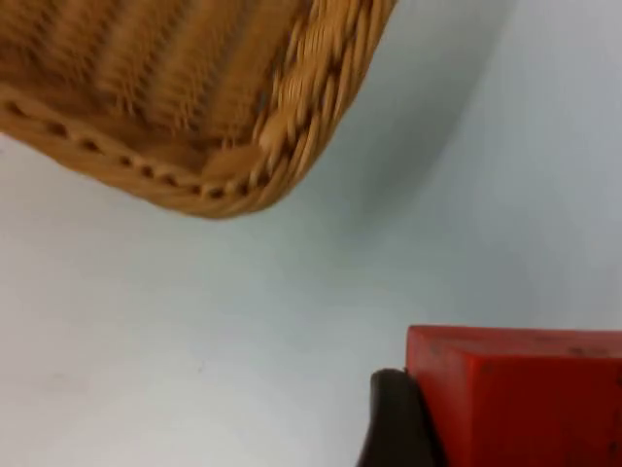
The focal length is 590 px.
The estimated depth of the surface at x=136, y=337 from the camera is twenty-four centimetres.
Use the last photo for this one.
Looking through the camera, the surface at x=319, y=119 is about nineteen centimetres away.
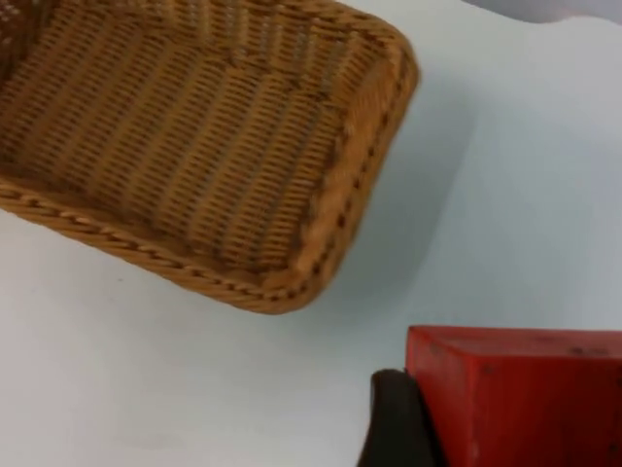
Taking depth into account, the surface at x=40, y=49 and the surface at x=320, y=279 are twenty-seven centimetres apart.
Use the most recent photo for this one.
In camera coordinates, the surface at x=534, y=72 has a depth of forty-three centimetres.
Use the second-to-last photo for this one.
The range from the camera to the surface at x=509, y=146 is twenty-six centimetres.
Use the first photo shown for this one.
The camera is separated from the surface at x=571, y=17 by twenty-seven centimetres.
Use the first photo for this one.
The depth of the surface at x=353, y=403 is twenty-five centimetres.
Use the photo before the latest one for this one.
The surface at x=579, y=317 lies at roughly twenty-six centimetres from the camera.
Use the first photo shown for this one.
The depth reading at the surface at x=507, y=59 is twenty-seven centimetres.
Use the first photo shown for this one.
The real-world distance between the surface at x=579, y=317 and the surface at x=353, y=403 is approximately ten centimetres.
